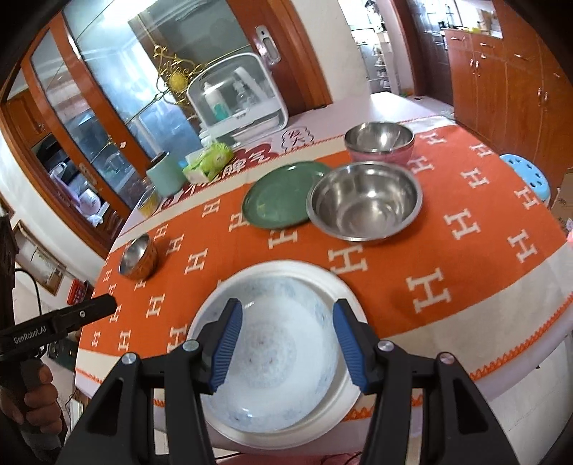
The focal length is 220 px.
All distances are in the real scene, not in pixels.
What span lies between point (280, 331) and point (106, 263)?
2.359 feet

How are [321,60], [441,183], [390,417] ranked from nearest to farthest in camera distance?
[390,417] → [441,183] → [321,60]

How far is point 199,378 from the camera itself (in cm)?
6.3

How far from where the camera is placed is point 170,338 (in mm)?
287

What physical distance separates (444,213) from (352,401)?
26.2 cm

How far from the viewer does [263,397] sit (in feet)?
0.62

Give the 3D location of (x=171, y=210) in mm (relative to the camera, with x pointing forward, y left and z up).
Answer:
(564, 336, 105)

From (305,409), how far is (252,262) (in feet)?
0.72

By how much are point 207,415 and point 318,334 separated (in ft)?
0.53

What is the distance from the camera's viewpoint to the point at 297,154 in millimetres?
480

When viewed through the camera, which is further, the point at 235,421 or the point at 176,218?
the point at 176,218

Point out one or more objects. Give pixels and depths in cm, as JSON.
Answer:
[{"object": "white plate", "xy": [337, 286], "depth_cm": 22.9}]

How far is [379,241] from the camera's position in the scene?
261 millimetres

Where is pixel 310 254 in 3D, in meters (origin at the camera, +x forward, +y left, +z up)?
(0.293, -0.031, -0.011)

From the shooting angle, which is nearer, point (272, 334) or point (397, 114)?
point (272, 334)

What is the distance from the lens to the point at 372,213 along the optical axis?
29.3cm

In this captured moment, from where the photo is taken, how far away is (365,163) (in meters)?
0.29

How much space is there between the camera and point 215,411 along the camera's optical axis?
178 millimetres
